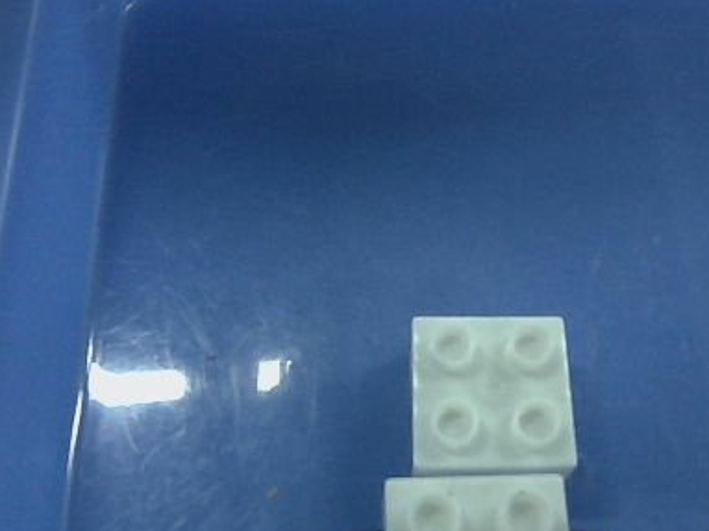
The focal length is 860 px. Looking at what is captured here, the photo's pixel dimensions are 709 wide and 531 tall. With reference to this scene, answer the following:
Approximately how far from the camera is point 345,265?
210 mm

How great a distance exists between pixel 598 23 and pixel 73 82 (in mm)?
145

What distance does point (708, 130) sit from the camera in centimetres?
22.4

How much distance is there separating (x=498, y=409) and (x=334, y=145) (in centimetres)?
8.9

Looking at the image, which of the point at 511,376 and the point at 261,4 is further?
the point at 261,4

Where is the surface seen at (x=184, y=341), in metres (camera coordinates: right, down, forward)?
(-0.039, 0.018, 0.203)

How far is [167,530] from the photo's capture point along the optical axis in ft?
0.599

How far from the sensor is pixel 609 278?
205 millimetres

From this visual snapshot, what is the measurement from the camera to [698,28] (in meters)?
0.240

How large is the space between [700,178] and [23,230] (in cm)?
16.5

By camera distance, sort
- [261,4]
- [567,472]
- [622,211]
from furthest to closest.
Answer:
[261,4]
[622,211]
[567,472]

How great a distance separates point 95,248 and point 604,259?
124 millimetres

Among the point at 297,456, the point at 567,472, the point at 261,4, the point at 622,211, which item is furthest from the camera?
the point at 261,4

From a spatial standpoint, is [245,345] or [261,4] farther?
[261,4]

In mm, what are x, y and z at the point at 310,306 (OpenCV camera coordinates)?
(-10, 10, 205)

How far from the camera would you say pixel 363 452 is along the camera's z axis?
18.9 cm

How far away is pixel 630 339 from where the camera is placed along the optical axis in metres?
0.198

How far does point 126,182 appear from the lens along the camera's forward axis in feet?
0.735

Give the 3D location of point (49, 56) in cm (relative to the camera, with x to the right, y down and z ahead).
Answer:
(-7.5, -5.2, 21.9)

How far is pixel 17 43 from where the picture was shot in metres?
0.210

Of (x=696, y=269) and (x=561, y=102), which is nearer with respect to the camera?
(x=696, y=269)

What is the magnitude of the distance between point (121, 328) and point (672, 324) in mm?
130

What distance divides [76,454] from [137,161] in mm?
77
